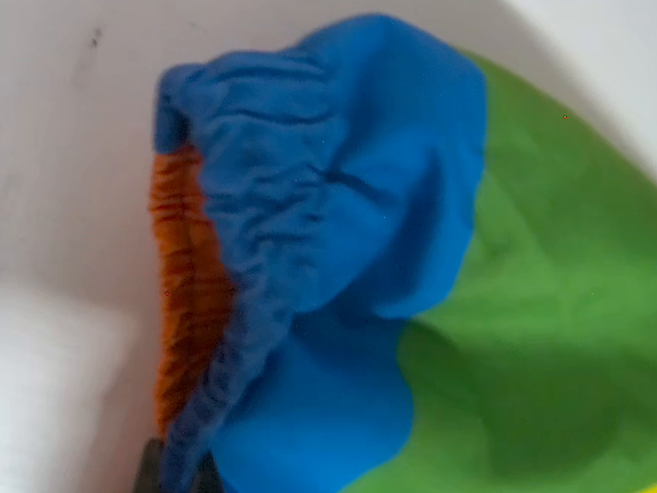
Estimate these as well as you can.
Need the farther of pixel (107, 486) and pixel (133, 8) from the camera.
=> Pixel (107, 486).
Tell me the distance from the viewpoint to pixel (97, 254).
=> 4.3 inches.
What is the Euclidean distance between pixel (143, 197) and pixel (26, 428)?
=> 2.3 inches.
Depth reading at pixel (26, 428)?
=> 4.3 inches.
Compute the depth of pixel (113, 24) in camera coordinates.
=> 4.0 inches.
What's the depth to pixel (604, 282)?
=> 6.7 inches.
how far away is pixel (133, 8) from pixel (113, 24)
=> 0.2 inches.
